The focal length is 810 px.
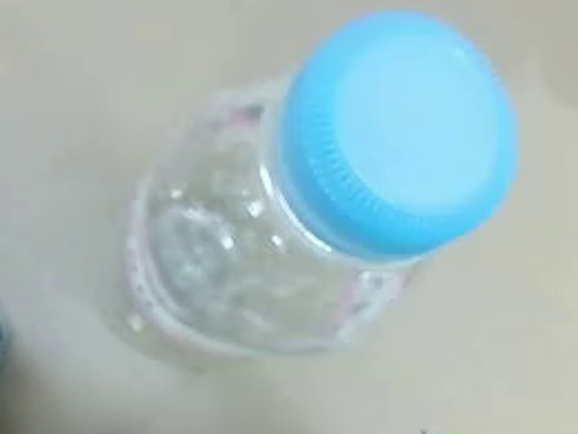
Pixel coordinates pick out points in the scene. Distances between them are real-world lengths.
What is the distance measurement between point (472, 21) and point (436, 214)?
8.98 inches

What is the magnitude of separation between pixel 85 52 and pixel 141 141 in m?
0.04

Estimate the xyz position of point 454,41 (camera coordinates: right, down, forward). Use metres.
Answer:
(0.022, -0.023, 0.104)

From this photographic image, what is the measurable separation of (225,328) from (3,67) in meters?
0.15

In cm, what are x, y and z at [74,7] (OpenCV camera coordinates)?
(-7.2, -7.2, 26.4)

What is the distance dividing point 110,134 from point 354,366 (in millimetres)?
113

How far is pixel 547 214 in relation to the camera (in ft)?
0.99

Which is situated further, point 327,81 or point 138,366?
point 138,366

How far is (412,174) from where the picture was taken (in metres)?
0.10

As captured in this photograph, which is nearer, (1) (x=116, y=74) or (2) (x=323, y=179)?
(2) (x=323, y=179)

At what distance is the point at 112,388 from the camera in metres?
0.25

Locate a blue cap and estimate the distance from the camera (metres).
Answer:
[350, 185], 0.096 metres

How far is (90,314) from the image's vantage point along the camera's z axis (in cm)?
24.9

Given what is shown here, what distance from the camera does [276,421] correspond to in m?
0.26

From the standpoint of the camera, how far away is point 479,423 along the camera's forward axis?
280 mm

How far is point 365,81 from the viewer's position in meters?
0.10

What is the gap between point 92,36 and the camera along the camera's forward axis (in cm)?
26.4

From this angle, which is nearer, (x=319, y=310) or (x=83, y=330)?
(x=319, y=310)
